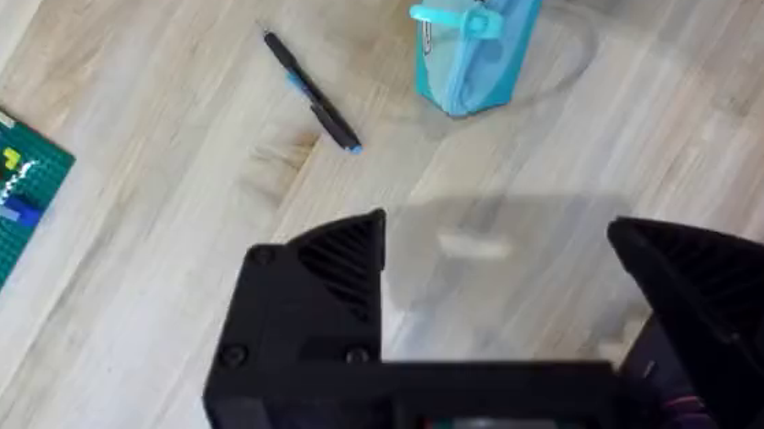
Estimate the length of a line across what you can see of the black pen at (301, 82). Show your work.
True size ≈ 13.4 cm
Endpoints: (263, 34), (358, 153)
Apparent size = √((358 − 263)² + (153 − 34)²) = 152 px
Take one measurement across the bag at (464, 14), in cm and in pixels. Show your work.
True size ≈ 8.4 cm
Endpoints: (421, 3), (530, 32)
Apparent size = √((530 − 421)² + (32 − 3)²) = 113 px
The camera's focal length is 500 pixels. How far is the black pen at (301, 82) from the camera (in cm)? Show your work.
Distance = focal length × true size ÷ apparent size = 500 × 13.4 ÷ 152 = 44.1 cm
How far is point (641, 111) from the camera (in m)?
0.379
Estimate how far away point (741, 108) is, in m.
0.367
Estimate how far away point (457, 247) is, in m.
0.394
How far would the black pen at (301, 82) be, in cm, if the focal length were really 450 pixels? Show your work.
Distance = focal length × true size ÷ apparent size = 450 × 13.4 ÷ 152 = 39.7 cm
